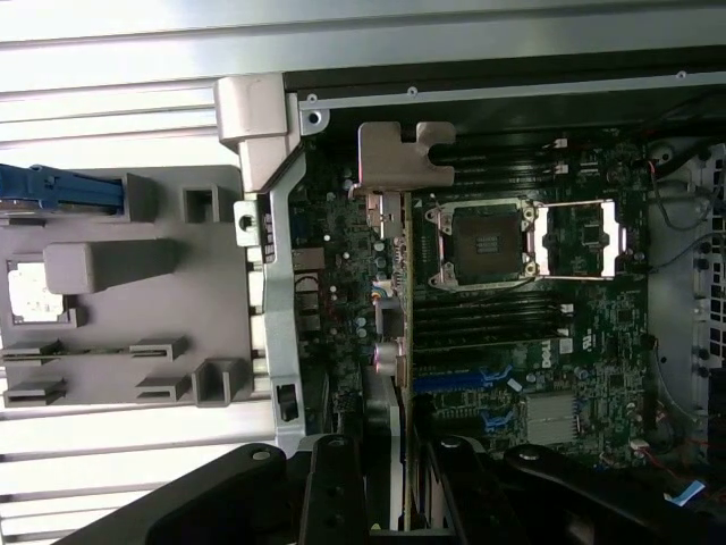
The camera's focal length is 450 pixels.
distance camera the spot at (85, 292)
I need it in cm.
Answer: Approx. 25.0cm
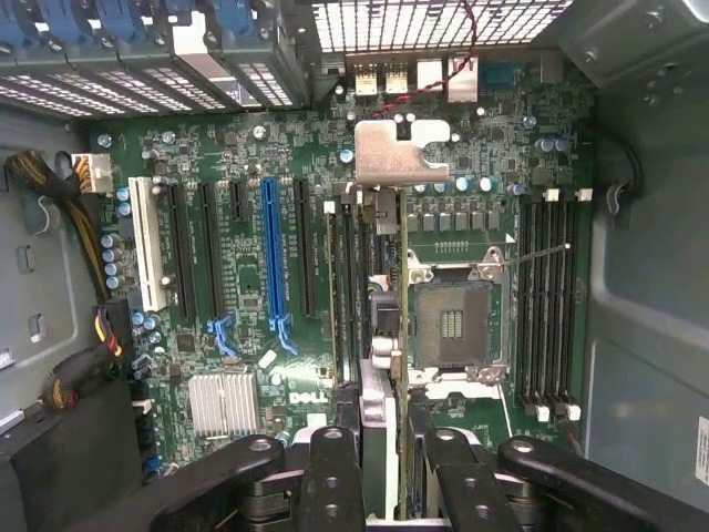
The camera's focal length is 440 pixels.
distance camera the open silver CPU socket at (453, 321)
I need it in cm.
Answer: Approx. 29.2cm
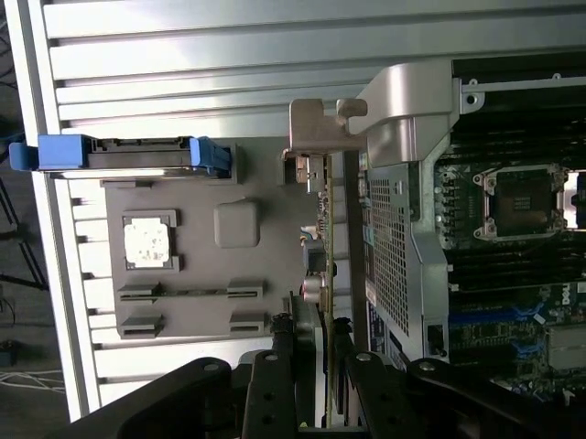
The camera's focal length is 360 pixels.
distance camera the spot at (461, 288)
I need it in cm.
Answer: Approx. 36.0cm
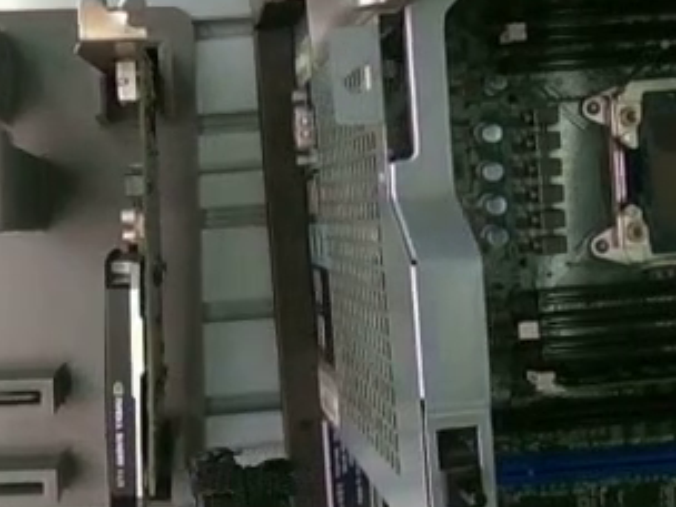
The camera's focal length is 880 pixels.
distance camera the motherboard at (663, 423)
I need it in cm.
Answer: Approx. 38.4cm
